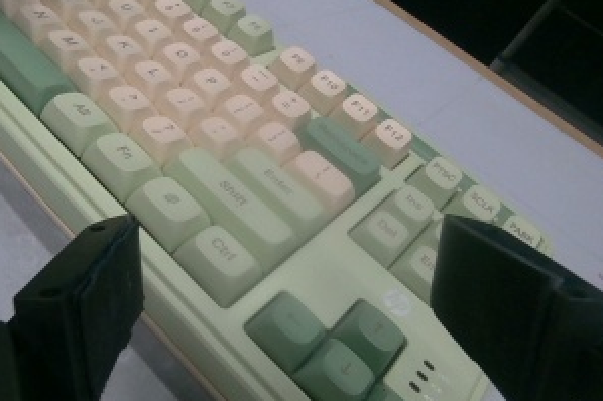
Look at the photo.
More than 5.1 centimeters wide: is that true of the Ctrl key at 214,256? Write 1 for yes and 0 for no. 0
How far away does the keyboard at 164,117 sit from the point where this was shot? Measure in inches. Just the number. 6.2
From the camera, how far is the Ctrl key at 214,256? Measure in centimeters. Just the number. 13.0
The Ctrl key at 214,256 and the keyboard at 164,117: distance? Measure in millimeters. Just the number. 60
